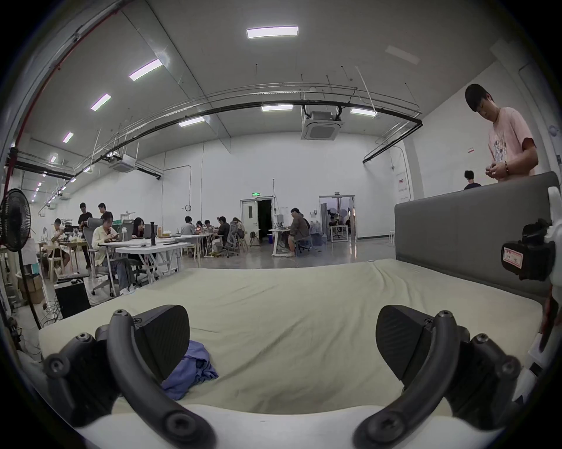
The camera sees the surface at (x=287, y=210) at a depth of 7.15 m.
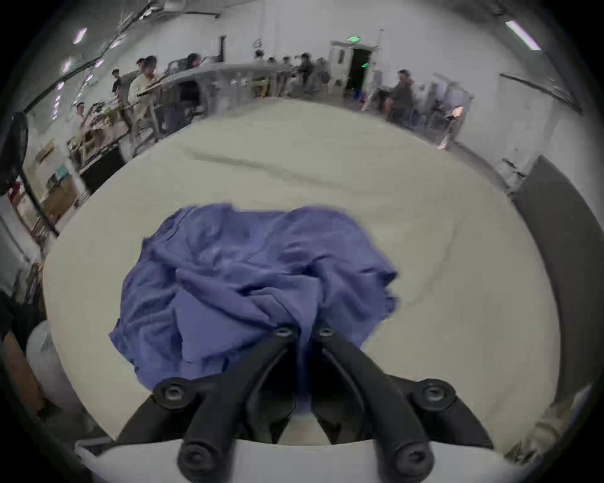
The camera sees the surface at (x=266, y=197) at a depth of 0.29 m.
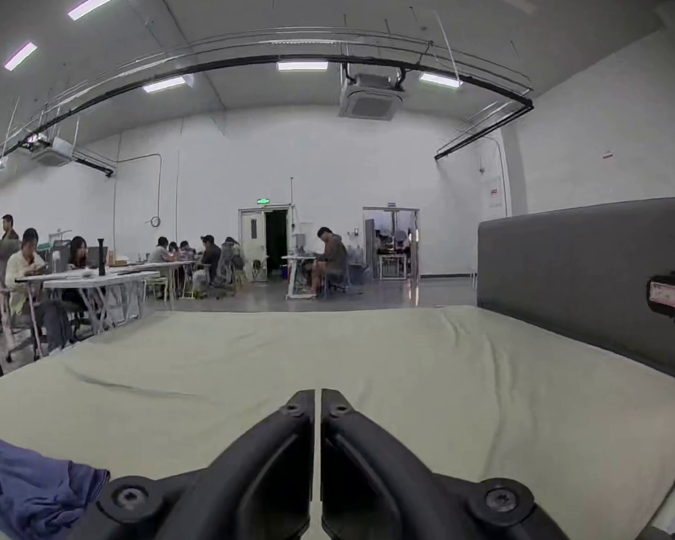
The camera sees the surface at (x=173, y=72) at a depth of 2.72 m.
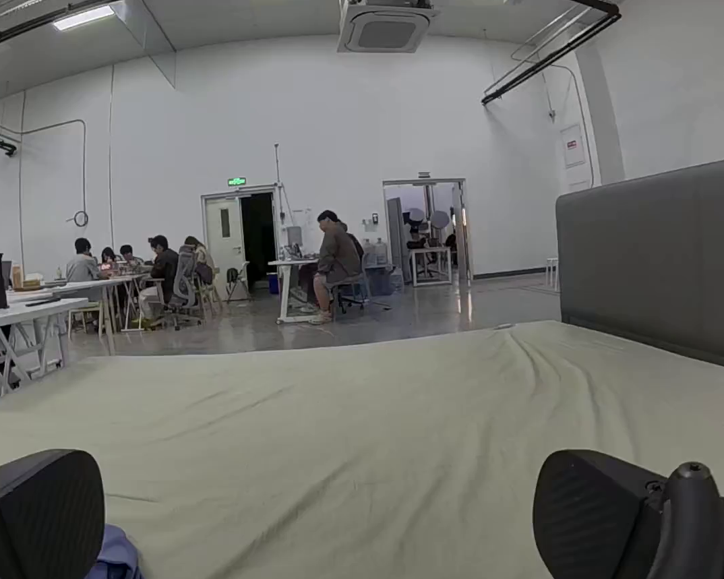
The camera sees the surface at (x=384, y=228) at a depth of 7.20 m.
